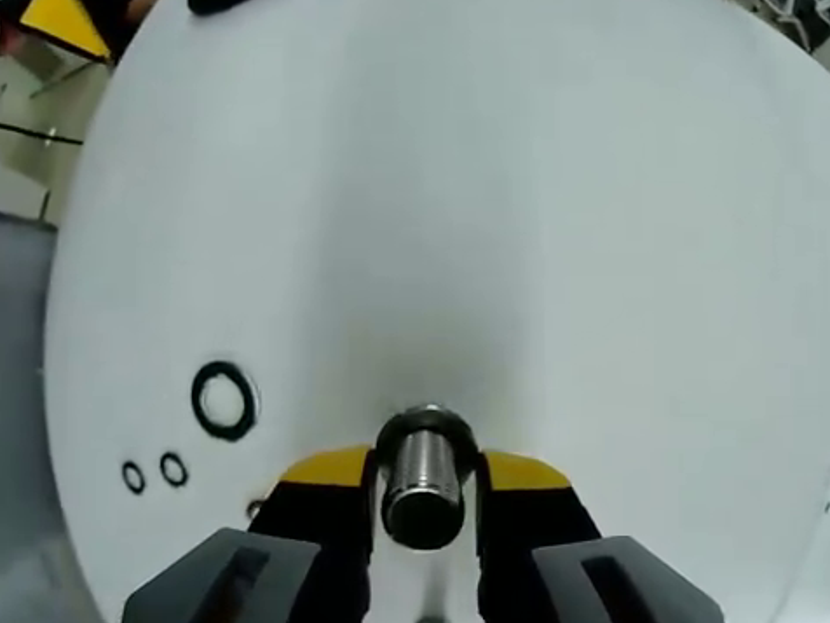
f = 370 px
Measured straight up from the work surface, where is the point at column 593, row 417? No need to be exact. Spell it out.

Zero centimetres

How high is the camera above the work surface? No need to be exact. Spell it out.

Fourteen centimetres

